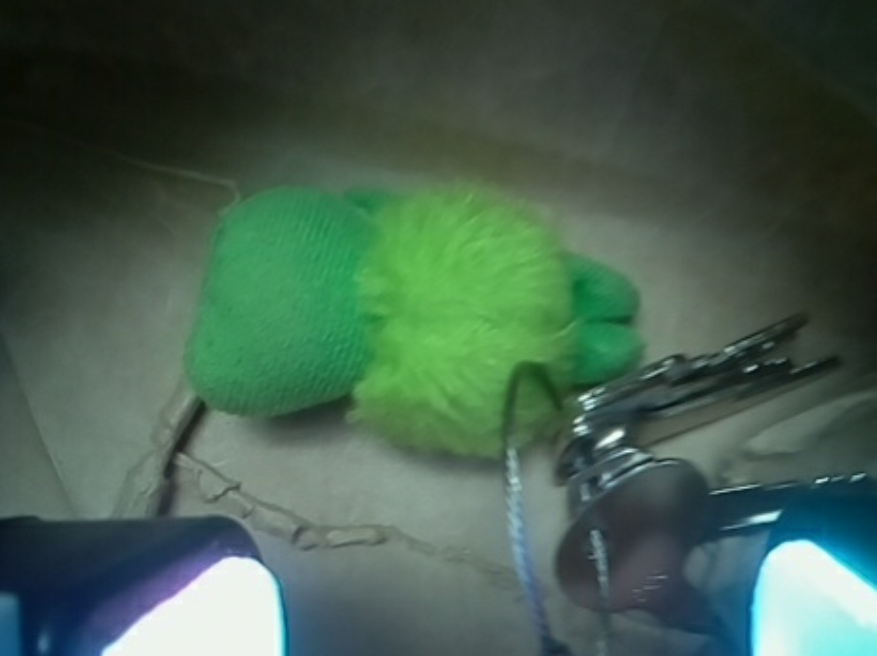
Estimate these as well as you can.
[request] 3 inches of clearance, enough for the fuzzy green plush toy @ [400, 303]?
[reply] Yes
[request] Work out how long the fuzzy green plush toy @ [400, 303] is. (Unit: inches) Just the number.
[reply] 2.8
